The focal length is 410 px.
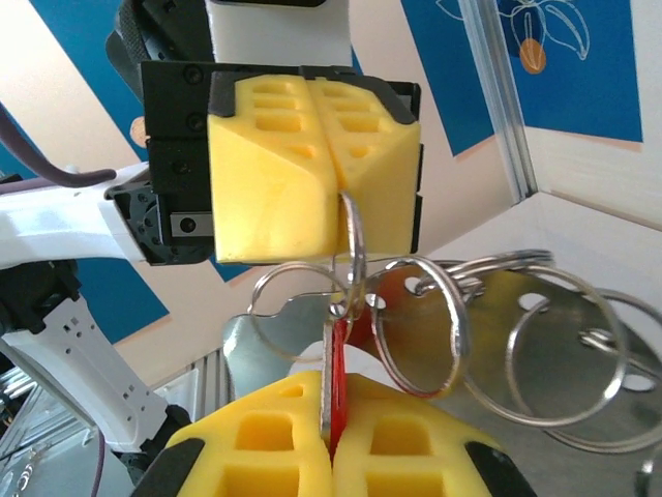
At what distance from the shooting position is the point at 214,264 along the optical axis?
776mm

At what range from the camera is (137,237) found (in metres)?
0.26

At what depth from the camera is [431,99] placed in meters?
0.77

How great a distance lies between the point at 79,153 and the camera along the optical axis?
25.94 inches

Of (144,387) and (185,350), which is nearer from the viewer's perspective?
(144,387)

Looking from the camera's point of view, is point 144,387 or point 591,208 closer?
point 144,387

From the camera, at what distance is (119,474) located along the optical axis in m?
0.67

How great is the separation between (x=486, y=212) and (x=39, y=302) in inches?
31.86

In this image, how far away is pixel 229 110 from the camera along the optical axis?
0.09 m

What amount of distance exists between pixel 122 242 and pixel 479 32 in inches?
28.23

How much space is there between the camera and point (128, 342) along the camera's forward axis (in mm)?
797

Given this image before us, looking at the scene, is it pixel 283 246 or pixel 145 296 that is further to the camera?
pixel 145 296

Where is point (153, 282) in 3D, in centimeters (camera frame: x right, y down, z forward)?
(-33.0, 6.3, 76.3)

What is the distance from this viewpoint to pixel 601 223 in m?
0.66

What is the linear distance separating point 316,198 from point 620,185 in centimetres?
74.3

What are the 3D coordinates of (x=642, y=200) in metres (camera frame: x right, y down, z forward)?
(0.481, -0.074, 0.616)

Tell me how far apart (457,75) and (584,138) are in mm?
250

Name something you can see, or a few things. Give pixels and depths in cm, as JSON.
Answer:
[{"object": "red key", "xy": [336, 377], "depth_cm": 7.4}]
